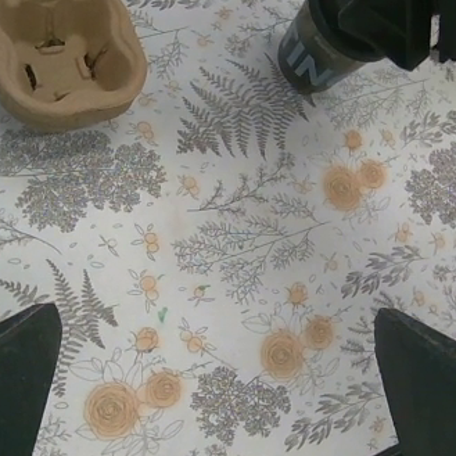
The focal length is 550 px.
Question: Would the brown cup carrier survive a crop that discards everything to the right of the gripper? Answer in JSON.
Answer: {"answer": "yes"}

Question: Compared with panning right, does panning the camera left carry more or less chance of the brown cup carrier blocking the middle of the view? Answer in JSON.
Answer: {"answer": "more"}

